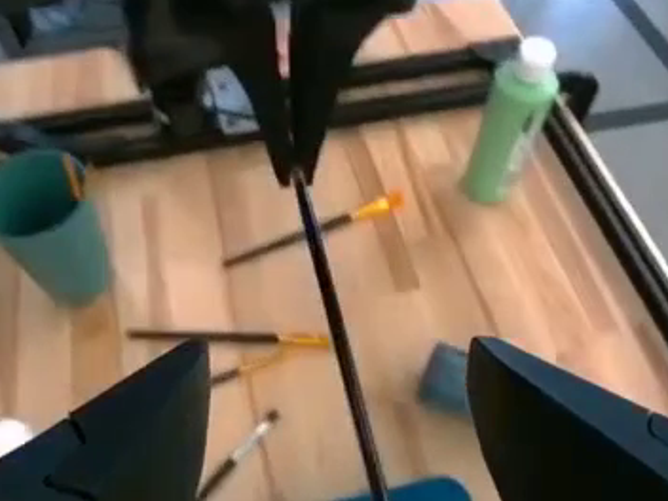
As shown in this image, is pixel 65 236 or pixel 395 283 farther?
pixel 395 283

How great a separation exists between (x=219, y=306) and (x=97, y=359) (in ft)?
0.361

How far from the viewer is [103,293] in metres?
0.535

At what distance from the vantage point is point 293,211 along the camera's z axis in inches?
23.34

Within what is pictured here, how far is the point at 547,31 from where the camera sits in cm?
213.7

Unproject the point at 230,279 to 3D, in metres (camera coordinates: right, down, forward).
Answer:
(-0.093, 0.026, 0.548)

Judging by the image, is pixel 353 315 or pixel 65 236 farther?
pixel 353 315

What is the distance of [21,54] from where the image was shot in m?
1.601

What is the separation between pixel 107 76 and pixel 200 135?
161mm

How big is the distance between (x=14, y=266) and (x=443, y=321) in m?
0.388

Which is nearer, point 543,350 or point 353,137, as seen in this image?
point 543,350

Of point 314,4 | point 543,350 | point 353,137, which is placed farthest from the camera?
point 353,137

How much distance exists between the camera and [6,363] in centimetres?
49.5

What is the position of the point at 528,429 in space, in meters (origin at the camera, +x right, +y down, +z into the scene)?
(0.027, 0.025, 0.088)

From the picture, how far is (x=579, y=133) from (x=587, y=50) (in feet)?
5.338

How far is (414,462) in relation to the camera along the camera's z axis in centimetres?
46.7

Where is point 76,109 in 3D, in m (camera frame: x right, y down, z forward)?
(-0.271, -0.149, 0.637)

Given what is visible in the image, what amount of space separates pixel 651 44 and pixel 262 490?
216.6 centimetres

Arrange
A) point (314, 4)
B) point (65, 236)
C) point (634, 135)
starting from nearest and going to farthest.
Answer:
point (314, 4)
point (65, 236)
point (634, 135)

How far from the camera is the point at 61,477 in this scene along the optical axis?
0.058 metres

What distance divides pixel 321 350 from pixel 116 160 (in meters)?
0.291

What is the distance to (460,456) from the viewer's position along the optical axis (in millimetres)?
471

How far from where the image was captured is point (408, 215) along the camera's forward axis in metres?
0.595
